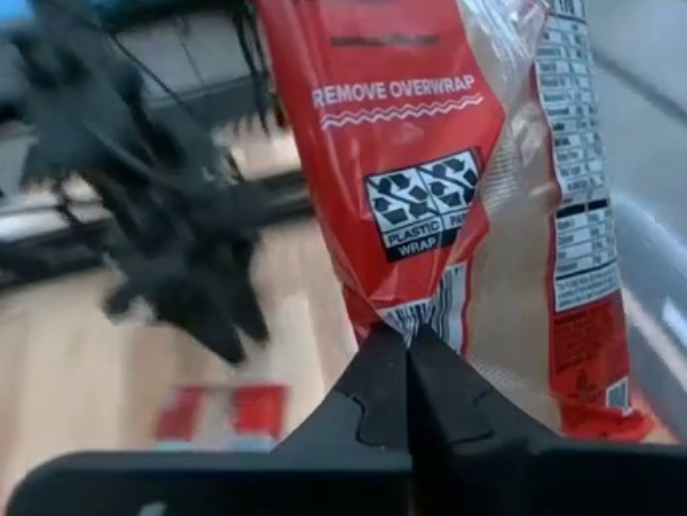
The estimated distance from the spot at <392, 203> to the dangling popcorn bag at <463, 176> is 0.018m.
Going straight from the spot at <153, 441> to the spot at <440, 259> covers 0.393m.
Looking at the spot at <114, 413> and the dangling popcorn bag at <463, 176>, what sits nearer the lens is the dangling popcorn bag at <463, 176>.
As far as I can tell, the spot at <392, 203> is 0.106m from the camera.
Between the spot at <170, 362> and the spot at <440, 259>, the greater distance from the camera belongs to the spot at <170, 362>.
As far as I can tell, the spot at <520, 311> is 0.123m from the camera.
